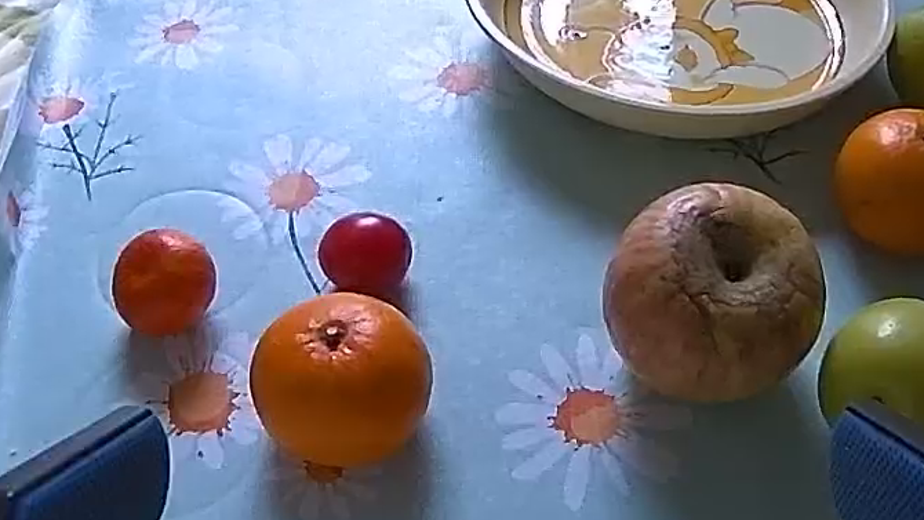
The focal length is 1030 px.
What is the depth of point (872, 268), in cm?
38.3
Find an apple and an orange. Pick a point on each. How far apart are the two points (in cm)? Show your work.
Apple: at (709, 298), depth ≈ 30.3 cm
Orange: at (342, 367), depth ≈ 30.5 cm
Offset in the image plane ≈ 11.2 cm
Depth offset = 30.5 - 30.3 = 0.2 cm
Distance = √(offset in the image plane² + depth offset²) = √(11.2² + 0.2²) = 11.2 cm
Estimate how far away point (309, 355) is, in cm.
30.8
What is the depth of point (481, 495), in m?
0.320
